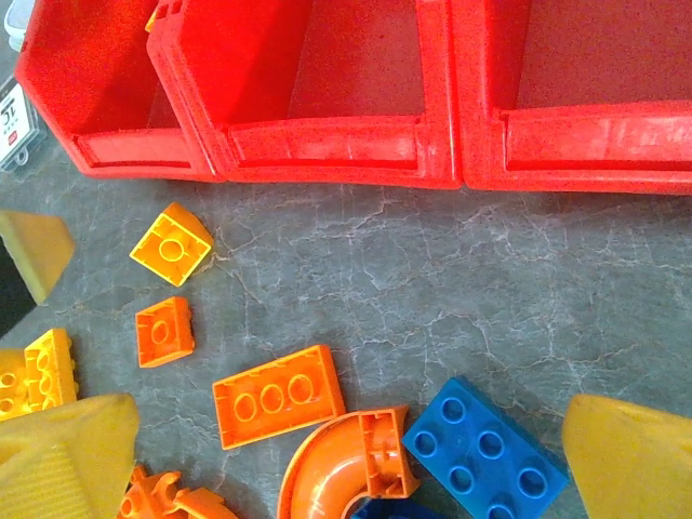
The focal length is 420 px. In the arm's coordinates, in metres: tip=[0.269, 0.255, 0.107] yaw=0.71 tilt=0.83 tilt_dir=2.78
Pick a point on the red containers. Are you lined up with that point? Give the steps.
Red containers: pixel (324, 146)
Where the gripper would land if lowered vertically: (441, 394)
Error right in the image ≈ -0.038 m
Error up in the image ≈ 0.099 m
Image right, in the arm's axes = (cos(yaw), sin(yaw)) = (cos(0.71), sin(0.71)) = (0.758, 0.652)
Image up, in the arm's axes = (-sin(yaw), cos(yaw)) = (-0.652, 0.758)
Move = error right × image right + error up × image up = -0.038 × (0.758, 0.652) + 0.099 × (-0.652, 0.758) = (-0.093, 0.050) m
Goal = tip + move = (0.269, 0.255) + (-0.093, 0.050) = (0.176, 0.305) m
Distance to move = √((-0.093)² + 0.050²) = 0.106 m
Lined up (within 0.02 m)? 0.106 ≥ 0.02, so no
